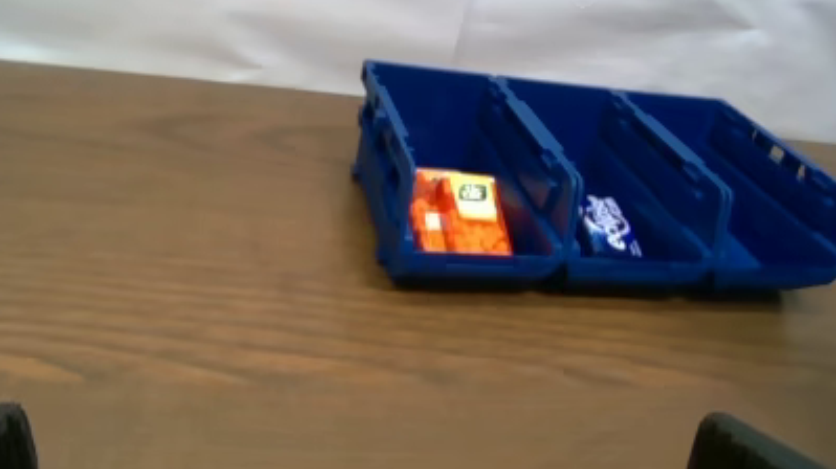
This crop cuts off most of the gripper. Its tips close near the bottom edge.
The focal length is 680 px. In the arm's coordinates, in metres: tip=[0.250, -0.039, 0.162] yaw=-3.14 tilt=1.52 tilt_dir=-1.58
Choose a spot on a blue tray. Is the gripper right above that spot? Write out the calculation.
Blue tray: pixel (656, 269)
Where the gripper would land: below the picture
Error right in the picture: about 0.190 m
Error up in the picture: about 0.275 m
Picture right, in the arm's axes = (cos(yaw), sin(yaw)) = (cos(-3.14), sin(-3.14)) = (-1.000, -0.002)
Picture up, in the arm's axes = (-sin(yaw), cos(yaw)) = (0.002, -1.000)
Move = error right * picture right + error up * picture up = 0.190 * (-1.000, -0.002) + 0.275 * (0.002, -1.000) = (-0.189, -0.275) m
Target = tip + move = (0.250, -0.039) + (-0.189, -0.275) = (0.061, -0.314) m
Distance to move = sqrt((-0.189)^2 + (-0.275)^2) = 0.334 m
Lined up (within 0.02 m)? 0.334 >= 0.02, so no
